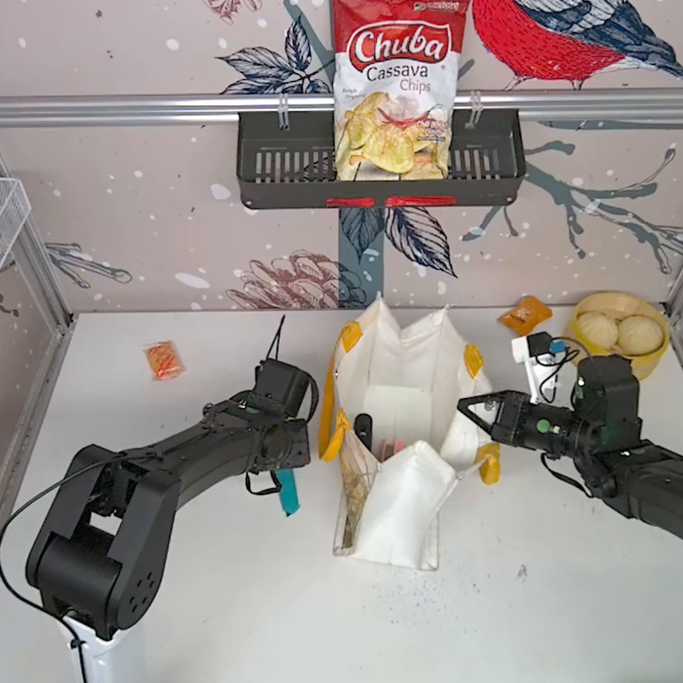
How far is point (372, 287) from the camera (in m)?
1.245
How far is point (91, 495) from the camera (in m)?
0.524
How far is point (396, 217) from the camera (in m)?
1.147
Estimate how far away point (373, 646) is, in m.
0.852
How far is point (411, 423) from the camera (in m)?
1.062
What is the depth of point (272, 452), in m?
0.725
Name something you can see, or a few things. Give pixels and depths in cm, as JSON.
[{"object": "orange wrapped candy", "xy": [529, 313], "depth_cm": 121.4}, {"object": "yellow bowl with buns", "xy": [622, 326], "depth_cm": 112.5}, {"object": "orange snack packet", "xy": [164, 361], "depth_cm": 113.7}]
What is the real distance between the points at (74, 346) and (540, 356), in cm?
83.9
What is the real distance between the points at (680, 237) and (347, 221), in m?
0.614
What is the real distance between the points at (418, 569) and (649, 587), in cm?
30.0
